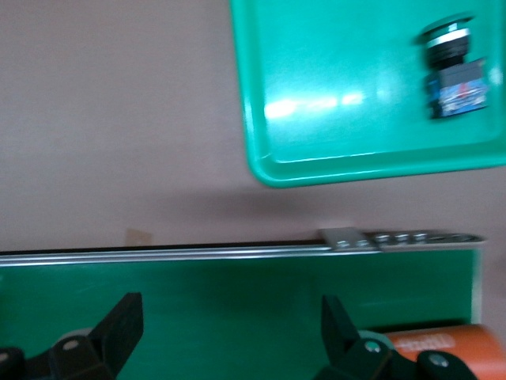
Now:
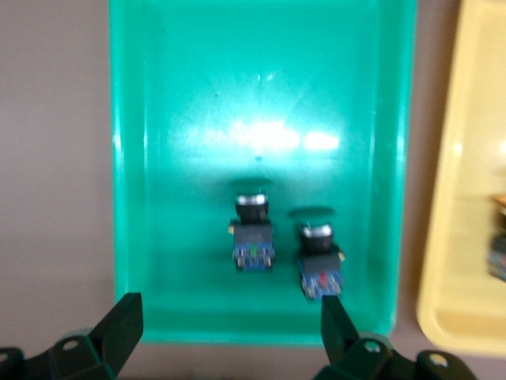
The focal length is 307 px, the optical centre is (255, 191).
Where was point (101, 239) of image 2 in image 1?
[217, 100]
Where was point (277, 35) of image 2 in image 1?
out of view
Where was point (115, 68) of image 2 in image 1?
out of view
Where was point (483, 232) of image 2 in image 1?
out of view
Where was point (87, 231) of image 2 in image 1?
[203, 94]
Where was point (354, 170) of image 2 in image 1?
out of view
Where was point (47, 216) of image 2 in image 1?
[162, 85]
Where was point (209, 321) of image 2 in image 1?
[337, 165]
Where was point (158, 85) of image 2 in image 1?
out of view
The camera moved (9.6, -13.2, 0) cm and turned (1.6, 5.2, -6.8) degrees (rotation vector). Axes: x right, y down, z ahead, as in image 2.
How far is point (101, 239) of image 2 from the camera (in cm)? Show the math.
Match in image 1: (217, 100)
Lens distortion: small
Without the rotation = (217, 100) rotated by (-1.6, -5.2, 6.8) degrees = (199, 103)
Disparity in y = 103 - 239 = -136 px
Pixels from centre = 103 - 191 = -88 px
Depth = (focal length * move down - pixels from centre * move ahead) / disparity = (307 * (-13.2) - (-88) * 0) / (-136) = (-4052.4 - 0) / (-136) = -4052.4 / (-136) = 29.8 cm
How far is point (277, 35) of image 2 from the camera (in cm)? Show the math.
Match in image 1: out of view, so can't triangulate
Depth by eye: about 27.3 cm
